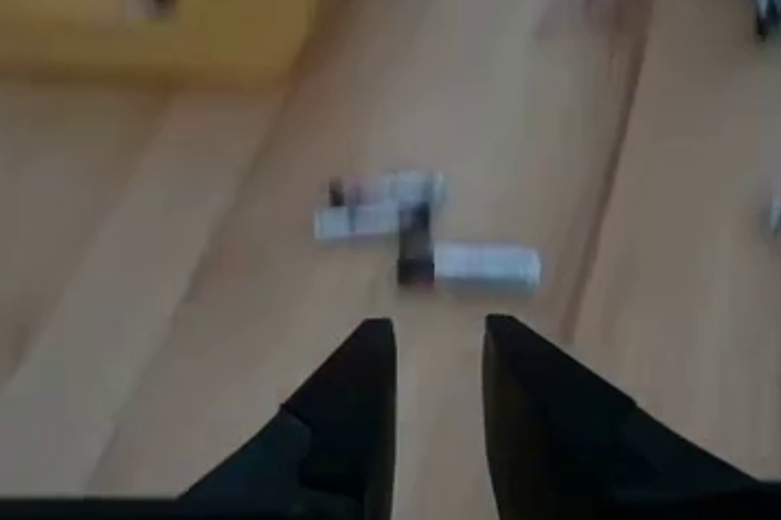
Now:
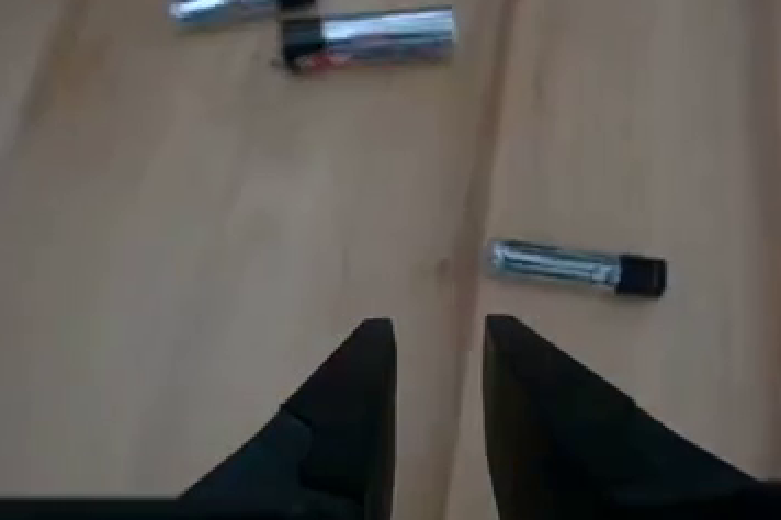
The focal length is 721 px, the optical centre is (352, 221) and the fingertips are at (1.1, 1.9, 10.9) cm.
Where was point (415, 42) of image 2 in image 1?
[505, 274]
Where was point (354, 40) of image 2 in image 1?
[456, 262]
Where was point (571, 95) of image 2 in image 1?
[632, 338]
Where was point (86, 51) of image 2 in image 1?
[243, 242]
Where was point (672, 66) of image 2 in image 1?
[721, 326]
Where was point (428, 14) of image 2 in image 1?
[518, 251]
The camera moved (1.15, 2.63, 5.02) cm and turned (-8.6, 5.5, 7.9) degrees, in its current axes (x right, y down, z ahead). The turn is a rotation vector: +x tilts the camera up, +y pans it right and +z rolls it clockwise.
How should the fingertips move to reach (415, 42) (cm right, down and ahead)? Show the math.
In image 1: (505, 274)
Lens distortion: small
Without the rotation = (505, 274) rotated by (8.6, -5.5, -7.9) degrees = (433, 149)
Parallax in y = 149 - 42 = 107 px
Pixels from centre = 149 - 221 = -72 px
Depth = (focal length * move down - pixels from centre * move ahead) / parallax = (721 * 2.63 - (-72) * 5.02) / 107 = (1896.23 - (-361.44)) / 107 = 2257.67 / 107 = 21.1 cm
Right of the camera = (x - centre x) * depth / focal length = (415 - 352) * 21.1 / 721 = 1.8 cm
Down from the camera = (y - centre y) * depth / focal length = (42 - 221) * 21.1 / 721 = -5.2 cm
From the fingertips = (right, down, depth) - fingertips = (1.8, -5.2, 21.1) - (1.1, 1.9, 10.9) = (0.7, -7.1, 10.2) cm
Between the fingers? no
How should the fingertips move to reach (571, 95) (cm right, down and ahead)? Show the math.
In image 1: (632, 338)
Lens distortion: small
Without the rotation = (632, 338) rotated by (8.6, -5.5, -7.9) degrees = (558, 194)
Parallax in y = 194 - 95 = 99 px
Pixels from centre = 194 - 221 = -27 px
Depth = (focal length * move down - pixels from centre * move ahead) / parallax = (721 * 2.63 - (-27) * 5.02) / 99 = (1896.23 - (-135.54)) / 99 = 2031.77 / 99 = 20.5 cm
Right of the camera = (x - centre x) * depth / focal length = (571 - 352) * 20.5 / 721 = 6.2 cm
Down from the camera = (y - centre y) * depth / focal length = (95 - 221) * 20.5 / 721 = -3.6 cm
From the fingertips = (right, down, depth) - fingertips = (6.2, -3.6, 20.5) - (1.1, 1.9, 10.9) = (5.1, -5.5, 9.6) cm
Between the fingers? no
